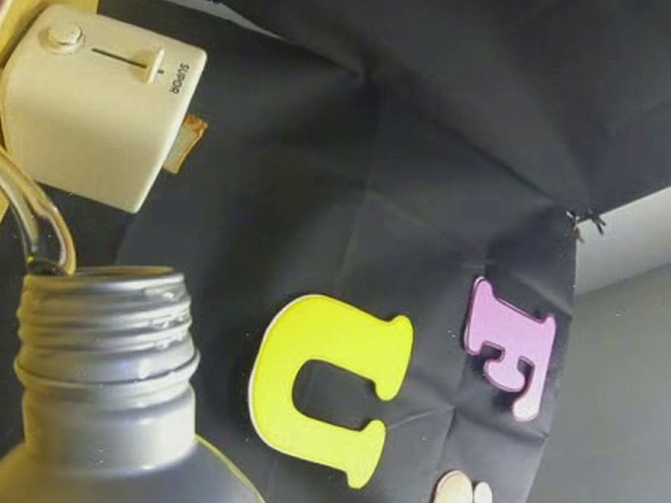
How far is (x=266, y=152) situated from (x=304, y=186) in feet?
0.30

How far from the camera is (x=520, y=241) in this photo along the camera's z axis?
1287 mm

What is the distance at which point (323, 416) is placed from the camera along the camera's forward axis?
2.636 ft

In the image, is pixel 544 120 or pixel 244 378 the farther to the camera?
pixel 544 120

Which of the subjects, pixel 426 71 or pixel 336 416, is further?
pixel 426 71

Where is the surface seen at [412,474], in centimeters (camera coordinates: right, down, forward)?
(17.3, 44.6, 89.3)

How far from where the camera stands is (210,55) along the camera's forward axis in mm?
902

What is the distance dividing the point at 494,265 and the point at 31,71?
3.419ft

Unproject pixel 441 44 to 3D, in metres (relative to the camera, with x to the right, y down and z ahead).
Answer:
(0.248, -0.457, 0.968)

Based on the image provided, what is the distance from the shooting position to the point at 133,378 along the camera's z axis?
7.6 centimetres

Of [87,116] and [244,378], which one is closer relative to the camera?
[87,116]

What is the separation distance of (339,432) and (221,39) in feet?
2.71

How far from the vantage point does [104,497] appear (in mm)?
70

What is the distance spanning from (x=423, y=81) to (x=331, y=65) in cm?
19.6

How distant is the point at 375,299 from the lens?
931 millimetres

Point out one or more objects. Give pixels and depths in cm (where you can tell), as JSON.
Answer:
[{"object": "thin clear stream", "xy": [12, 186]}, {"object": "white toaster", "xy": [100, 105], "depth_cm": 39.9}]

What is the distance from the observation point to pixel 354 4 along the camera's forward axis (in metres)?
0.90

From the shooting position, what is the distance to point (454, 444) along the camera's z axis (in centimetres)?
98.5
